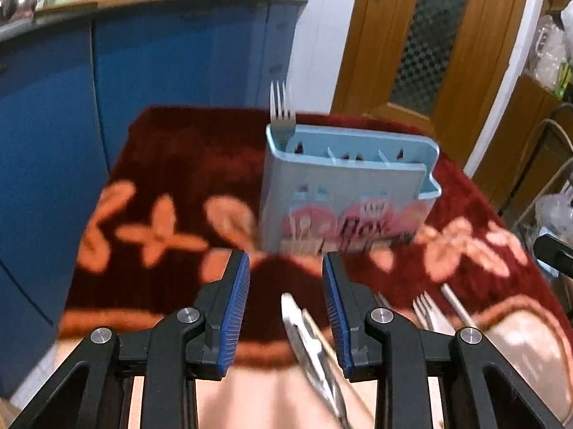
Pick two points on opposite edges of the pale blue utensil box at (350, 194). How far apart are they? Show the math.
Physical span ≈ 12.5 cm
Endpoints: (347, 249), (354, 129)
Span in pixels = √((354 - 347)² + (249 - 129)²) = 120 px
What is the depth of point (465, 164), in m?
1.51
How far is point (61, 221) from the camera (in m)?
0.55
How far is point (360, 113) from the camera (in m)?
1.62
